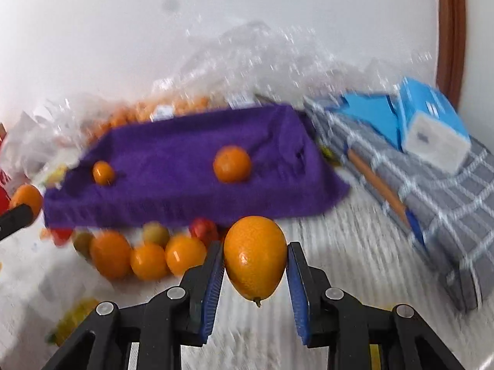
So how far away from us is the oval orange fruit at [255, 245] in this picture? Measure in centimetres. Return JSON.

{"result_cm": 10.2}

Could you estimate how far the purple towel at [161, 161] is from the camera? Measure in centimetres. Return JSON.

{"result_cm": 32.4}

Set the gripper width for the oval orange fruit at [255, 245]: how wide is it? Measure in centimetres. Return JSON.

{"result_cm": 3.1}

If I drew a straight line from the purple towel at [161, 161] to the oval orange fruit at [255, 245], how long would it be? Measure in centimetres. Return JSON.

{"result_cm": 26.7}

